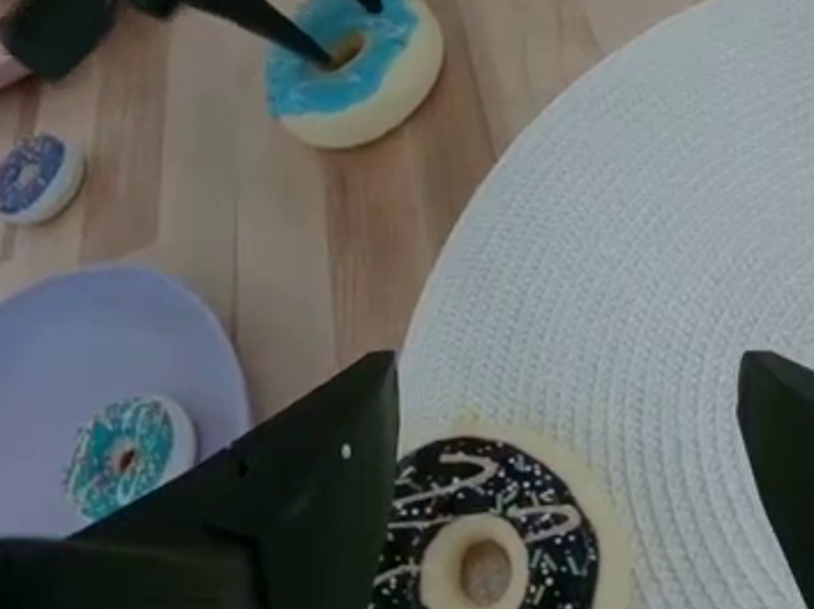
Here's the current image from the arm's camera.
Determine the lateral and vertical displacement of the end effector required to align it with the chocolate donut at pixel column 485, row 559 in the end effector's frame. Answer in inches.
left 0.6 / down 3.8
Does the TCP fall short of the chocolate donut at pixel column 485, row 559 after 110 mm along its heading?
no
